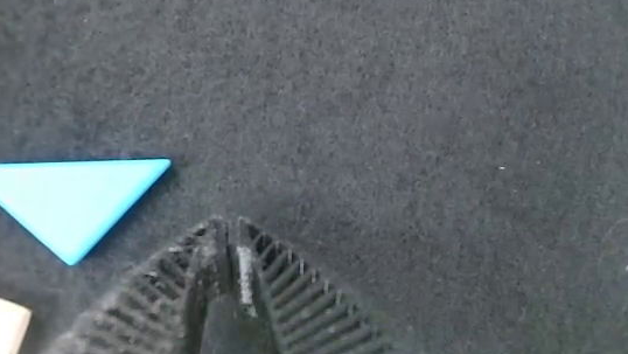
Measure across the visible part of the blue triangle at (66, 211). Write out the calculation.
Actual span ~ 2.5 cm
Opposite edges: (65, 162), (69, 265)
Span in the image = sqrt((69 - 65)**2 + (265 - 162)**2) = 103 px
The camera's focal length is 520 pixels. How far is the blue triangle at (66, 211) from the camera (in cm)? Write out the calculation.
Distance from the camera = focal length * actual span / span in the image = 520 * 2.5 / 103 = 12.6 cm
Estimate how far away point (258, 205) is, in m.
0.140
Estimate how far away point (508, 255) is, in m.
0.152
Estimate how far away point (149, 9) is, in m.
0.139
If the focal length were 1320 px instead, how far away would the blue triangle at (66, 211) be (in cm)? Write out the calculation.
Distance from the camera = focal length * actual span / span in the image = 1320 * 2.5 / 103 = 32.0 cm
